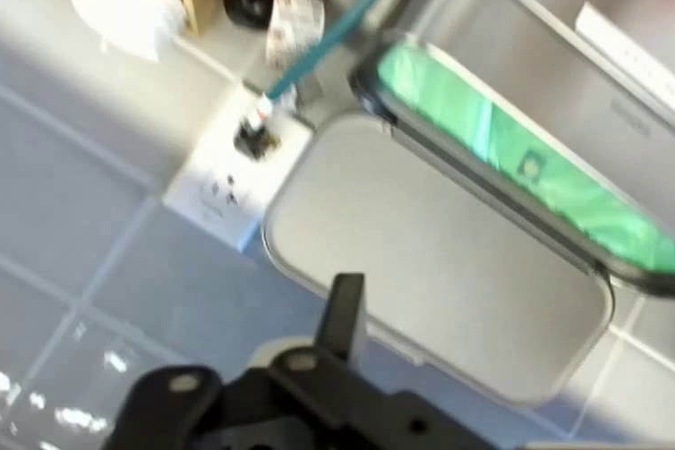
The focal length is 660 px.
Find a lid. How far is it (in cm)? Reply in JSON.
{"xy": [439, 255], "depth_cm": 57.1}
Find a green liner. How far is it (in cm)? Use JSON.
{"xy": [545, 165], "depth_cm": 32.7}
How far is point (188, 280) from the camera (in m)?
0.515
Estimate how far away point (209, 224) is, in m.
0.518
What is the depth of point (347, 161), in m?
0.555
